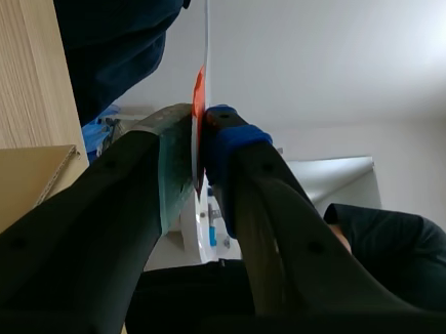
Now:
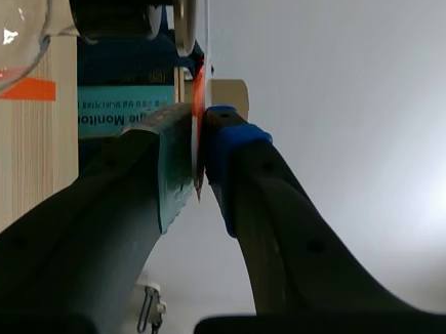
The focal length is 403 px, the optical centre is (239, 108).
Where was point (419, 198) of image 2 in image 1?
[423, 29]
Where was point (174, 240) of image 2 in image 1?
[177, 80]
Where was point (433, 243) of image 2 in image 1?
[431, 73]
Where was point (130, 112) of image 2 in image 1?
out of view
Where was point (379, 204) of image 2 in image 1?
[382, 36]
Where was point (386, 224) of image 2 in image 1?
[386, 57]
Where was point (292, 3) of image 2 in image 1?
out of view
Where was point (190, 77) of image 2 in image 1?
out of view
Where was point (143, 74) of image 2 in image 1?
out of view
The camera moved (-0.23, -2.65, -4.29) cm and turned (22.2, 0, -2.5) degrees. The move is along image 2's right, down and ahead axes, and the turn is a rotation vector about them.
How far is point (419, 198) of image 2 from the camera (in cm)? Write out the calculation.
Same point in image 1: (423, 29)
Lens distortion: small
With the camera's turn undone = (423, 29) rotated by (-22.2, 0, 2.5) degrees = (424, 195)
Parallax in x = 424 - 419 = 5 px, too small to triangulate
Estimated depth ≈ 154.3 cm
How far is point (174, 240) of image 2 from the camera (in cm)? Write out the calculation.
Same point in image 1: (177, 80)
Lens distortion: small
With the camera's turn undone = (177, 80) rotated by (-22.2, 0, 2.5) degrees = (172, 238)
Parallax in x = 172 - 174 = -2 px, too small to triangulate
Estimated depth ≈ 176.6 cm
